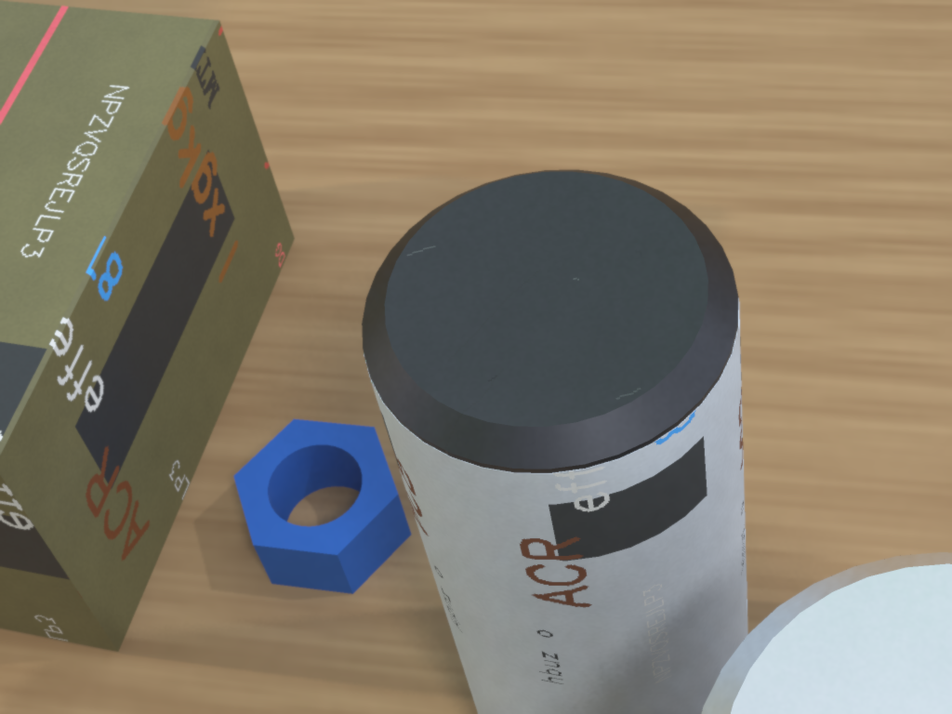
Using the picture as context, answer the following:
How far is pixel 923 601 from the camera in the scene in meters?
0.215

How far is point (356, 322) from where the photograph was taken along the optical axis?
41.2 centimetres

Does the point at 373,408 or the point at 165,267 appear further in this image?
the point at 373,408

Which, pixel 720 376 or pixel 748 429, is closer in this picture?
pixel 720 376

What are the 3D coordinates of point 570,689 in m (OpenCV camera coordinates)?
(0.015, 0.054, 0.277)

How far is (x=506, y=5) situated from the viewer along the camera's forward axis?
18.56 inches

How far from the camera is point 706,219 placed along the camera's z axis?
0.416 meters

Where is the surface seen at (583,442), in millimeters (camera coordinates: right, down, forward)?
(14, 11, 224)

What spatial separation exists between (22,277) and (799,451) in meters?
0.167

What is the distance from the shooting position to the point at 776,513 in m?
0.365

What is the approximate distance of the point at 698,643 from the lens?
0.911 ft

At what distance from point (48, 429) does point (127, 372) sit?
0.103 ft

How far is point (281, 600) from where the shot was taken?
0.369 metres

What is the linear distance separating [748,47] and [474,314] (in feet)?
0.775

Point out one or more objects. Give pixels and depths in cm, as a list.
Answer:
- nut (307, 472): 37.8 cm

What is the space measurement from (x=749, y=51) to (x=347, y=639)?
0.191 meters

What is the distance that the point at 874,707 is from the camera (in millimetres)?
207

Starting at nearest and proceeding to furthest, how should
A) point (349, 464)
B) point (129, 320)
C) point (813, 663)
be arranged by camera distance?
point (813, 663)
point (129, 320)
point (349, 464)
